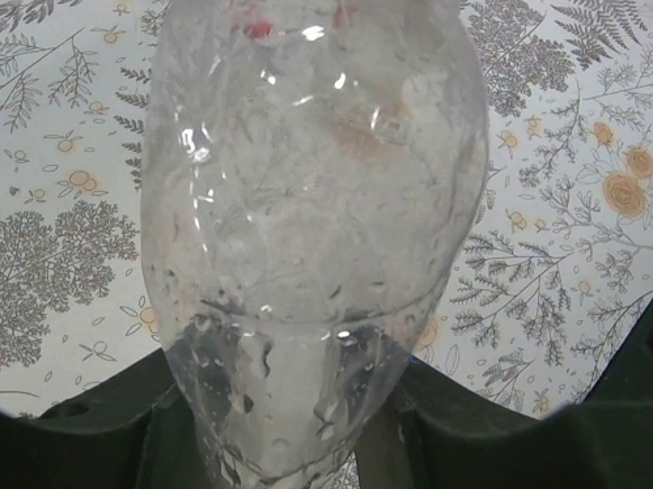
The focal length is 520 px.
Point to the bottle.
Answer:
(318, 198)

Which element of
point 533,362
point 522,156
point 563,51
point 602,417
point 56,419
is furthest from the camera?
point 563,51

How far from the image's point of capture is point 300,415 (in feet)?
0.244

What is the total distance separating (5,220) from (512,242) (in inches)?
13.07

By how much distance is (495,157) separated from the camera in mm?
400

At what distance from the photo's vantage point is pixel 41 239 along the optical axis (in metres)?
0.285

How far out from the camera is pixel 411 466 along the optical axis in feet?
0.199

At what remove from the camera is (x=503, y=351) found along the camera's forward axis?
1.134 feet

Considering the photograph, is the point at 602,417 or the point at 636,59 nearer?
the point at 602,417

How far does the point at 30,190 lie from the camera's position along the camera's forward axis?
0.961ft

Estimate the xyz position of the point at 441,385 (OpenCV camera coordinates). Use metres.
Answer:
(0.020, 0.024, 0.090)

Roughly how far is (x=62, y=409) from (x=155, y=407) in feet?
0.046

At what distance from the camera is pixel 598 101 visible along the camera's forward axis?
0.454 meters

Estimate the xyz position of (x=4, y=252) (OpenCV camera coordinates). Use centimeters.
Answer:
(-18.2, 0.5, 27.7)

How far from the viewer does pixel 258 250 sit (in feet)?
0.237

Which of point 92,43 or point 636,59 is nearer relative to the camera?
point 92,43

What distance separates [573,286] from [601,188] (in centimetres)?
9.4

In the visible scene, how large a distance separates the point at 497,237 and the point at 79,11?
13.10 inches
